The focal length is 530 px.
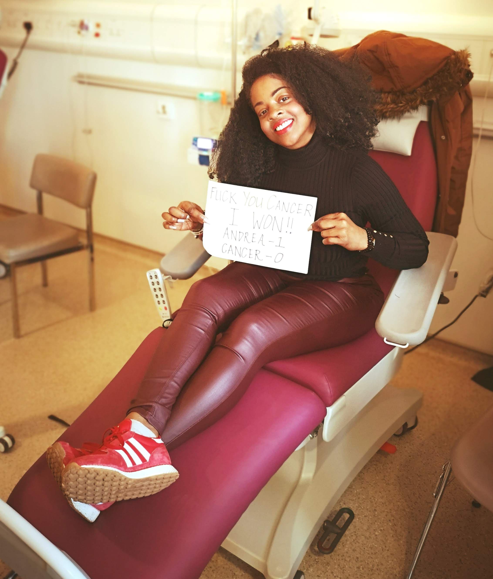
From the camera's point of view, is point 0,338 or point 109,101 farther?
point 109,101

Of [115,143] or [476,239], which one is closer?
[476,239]

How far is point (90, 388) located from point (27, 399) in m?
0.23

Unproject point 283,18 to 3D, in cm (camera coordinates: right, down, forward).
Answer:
(15, -111, 216)

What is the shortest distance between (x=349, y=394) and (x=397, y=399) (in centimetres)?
52

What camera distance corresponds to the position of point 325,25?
2023 mm

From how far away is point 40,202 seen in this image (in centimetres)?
260

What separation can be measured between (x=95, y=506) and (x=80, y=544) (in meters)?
0.07

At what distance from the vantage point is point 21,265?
2.20 metres

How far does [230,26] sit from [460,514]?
6.85 ft

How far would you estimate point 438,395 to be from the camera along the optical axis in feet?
6.70

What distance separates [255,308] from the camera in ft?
4.35

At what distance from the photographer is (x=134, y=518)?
106 centimetres

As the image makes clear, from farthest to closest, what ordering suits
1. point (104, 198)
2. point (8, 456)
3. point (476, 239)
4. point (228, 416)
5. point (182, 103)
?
point (104, 198), point (182, 103), point (476, 239), point (8, 456), point (228, 416)

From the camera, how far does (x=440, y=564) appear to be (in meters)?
1.37

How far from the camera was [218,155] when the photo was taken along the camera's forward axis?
1.62 metres

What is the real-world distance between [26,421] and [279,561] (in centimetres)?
105

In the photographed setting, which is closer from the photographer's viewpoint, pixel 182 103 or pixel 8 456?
pixel 8 456

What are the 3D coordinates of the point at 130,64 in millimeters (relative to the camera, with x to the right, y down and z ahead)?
(-604, -1176, 2762)

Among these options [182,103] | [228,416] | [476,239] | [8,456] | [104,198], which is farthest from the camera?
[104,198]

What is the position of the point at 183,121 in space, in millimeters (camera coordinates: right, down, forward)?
(-318, -851, 2678)

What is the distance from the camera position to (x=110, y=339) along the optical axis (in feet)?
7.72

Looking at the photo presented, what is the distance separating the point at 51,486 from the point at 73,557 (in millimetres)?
181
